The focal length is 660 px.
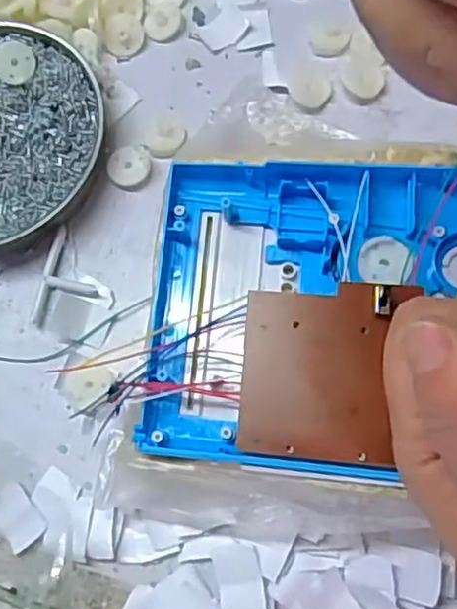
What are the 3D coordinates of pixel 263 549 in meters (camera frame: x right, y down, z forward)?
(0.014, 0.105, 0.290)

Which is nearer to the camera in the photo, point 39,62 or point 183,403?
point 183,403

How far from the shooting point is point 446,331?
7.05 inches

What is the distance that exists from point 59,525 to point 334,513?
0.125 m

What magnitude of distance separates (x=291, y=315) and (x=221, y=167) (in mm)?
75

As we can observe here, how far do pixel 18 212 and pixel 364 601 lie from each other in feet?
0.830

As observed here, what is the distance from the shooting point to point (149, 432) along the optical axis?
0.919 feet

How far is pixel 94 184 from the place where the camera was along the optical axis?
1.164 feet

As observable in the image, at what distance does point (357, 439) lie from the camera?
27.0 centimetres

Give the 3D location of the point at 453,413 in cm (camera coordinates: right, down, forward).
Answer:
(5.7, 2.7, 17.4)

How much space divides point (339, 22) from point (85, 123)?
0.505ft

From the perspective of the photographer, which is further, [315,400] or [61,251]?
[61,251]

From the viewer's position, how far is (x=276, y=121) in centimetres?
34.6

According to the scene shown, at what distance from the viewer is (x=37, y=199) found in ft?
1.156

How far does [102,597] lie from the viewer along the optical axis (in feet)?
0.984

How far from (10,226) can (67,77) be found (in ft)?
0.288

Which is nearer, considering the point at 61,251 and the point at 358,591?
the point at 358,591

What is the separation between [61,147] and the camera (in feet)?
1.173

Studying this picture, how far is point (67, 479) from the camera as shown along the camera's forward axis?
0.312 metres

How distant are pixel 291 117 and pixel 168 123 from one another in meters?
0.067

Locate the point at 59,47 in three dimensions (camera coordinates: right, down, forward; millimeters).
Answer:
(-94, -143, 357)
